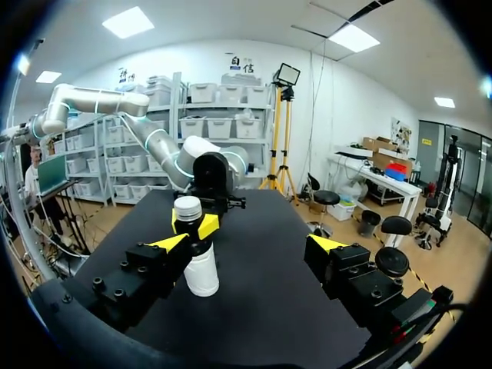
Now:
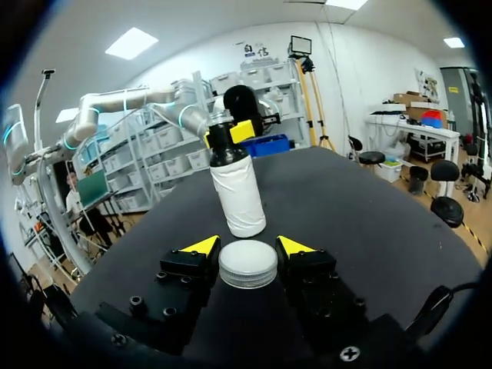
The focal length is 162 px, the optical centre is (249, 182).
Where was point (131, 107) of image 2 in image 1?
[101, 111]
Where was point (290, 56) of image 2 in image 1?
[273, 82]
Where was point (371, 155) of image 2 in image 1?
[326, 195]
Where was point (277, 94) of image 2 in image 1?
[249, 117]
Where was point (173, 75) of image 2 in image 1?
[155, 68]
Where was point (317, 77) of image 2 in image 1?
[293, 107]
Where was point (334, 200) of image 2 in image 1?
[277, 270]
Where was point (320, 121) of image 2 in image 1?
[284, 151]
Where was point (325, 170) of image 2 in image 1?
[275, 228]
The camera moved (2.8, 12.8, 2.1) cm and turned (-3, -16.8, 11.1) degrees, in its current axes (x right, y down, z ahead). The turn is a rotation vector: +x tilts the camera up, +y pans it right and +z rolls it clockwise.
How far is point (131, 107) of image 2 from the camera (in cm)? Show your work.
In image 1: (101, 111)
Lens distortion: too large to triangulate
Depth by eye ≈ 50.2 cm
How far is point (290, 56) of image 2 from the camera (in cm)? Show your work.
In image 1: (273, 82)
Lens distortion: too large to triangulate
Depth by eye ≈ 127.8 cm
